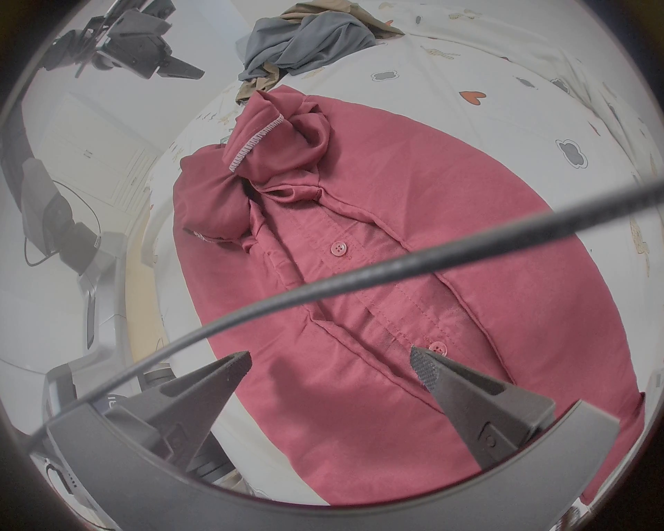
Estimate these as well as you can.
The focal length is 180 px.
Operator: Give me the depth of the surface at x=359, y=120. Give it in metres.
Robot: Around 0.154 m.
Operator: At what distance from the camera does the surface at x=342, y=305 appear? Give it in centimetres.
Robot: Approximately 11.6 cm.
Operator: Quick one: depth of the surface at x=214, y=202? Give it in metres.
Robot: About 0.135 m from the camera.
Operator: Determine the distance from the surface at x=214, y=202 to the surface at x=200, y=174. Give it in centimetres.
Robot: It comes to 4.5 cm.
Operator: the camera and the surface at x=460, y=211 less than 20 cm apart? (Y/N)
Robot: Y.
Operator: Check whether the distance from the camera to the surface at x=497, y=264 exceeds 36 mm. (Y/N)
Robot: Y.
